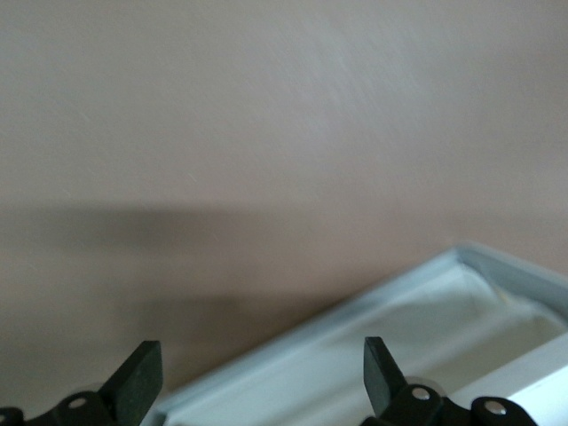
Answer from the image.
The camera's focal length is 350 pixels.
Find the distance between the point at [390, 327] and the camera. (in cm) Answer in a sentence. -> The point at [390, 327] lies at roughly 24.9 cm from the camera.
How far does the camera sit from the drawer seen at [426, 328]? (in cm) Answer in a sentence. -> The camera sees the drawer seen at [426, 328] at a depth of 24.8 cm.
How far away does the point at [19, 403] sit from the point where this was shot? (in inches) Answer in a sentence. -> The point at [19, 403] lies at roughly 10.4 in from the camera.
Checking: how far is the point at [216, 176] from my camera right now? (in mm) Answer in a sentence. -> The distance from the camera to the point at [216, 176] is 242 mm.
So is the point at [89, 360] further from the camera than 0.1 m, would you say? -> yep
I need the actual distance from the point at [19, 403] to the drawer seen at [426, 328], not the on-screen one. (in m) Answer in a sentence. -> The direct distance between the point at [19, 403] and the drawer seen at [426, 328] works out to 0.314 m.
